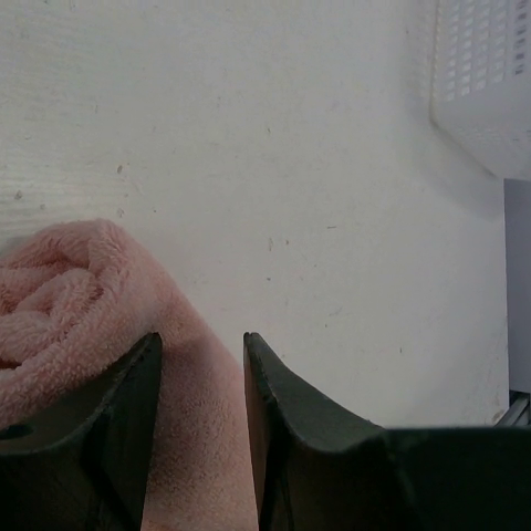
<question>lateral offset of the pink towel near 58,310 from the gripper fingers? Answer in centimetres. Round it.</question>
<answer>left 4 centimetres</answer>
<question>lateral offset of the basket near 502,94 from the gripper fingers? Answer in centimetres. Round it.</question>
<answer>right 23 centimetres</answer>
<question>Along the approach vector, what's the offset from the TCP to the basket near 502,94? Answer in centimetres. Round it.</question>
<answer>around 25 centimetres</answer>
